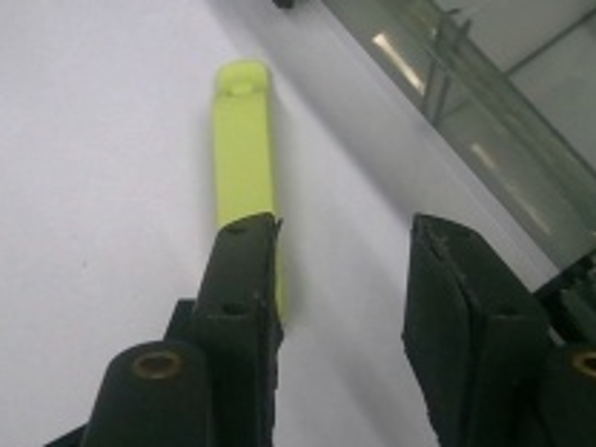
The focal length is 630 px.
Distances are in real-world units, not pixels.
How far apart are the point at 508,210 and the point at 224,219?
0.210 ft

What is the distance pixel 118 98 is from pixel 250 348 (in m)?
0.110

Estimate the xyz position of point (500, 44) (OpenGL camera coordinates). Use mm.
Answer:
(42, 37, -132)

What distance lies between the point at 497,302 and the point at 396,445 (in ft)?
0.224

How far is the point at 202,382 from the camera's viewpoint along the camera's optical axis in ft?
0.216

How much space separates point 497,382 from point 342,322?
6.9cm

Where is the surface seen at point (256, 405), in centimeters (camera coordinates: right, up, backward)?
(-0.5, -2.2, -7.4)

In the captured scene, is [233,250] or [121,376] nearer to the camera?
[121,376]

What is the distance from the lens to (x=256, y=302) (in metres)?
0.076

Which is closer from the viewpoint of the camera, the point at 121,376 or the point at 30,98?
the point at 121,376

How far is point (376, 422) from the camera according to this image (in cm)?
13.3

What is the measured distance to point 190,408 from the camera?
0.062m

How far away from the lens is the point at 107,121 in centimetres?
16.2

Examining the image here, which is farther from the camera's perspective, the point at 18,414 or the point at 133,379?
the point at 18,414

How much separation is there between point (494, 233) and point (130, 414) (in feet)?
0.342

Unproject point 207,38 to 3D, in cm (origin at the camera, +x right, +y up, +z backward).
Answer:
(-2.4, 4.9, -16.7)

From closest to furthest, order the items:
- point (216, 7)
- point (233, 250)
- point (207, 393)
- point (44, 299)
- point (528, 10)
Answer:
point (207, 393), point (233, 250), point (528, 10), point (44, 299), point (216, 7)

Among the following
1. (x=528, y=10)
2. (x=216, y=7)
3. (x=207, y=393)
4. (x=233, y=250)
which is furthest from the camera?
(x=216, y=7)

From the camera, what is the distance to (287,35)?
165mm

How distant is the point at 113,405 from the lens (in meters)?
0.062

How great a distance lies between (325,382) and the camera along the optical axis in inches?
5.39

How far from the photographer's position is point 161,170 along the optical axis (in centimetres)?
15.6
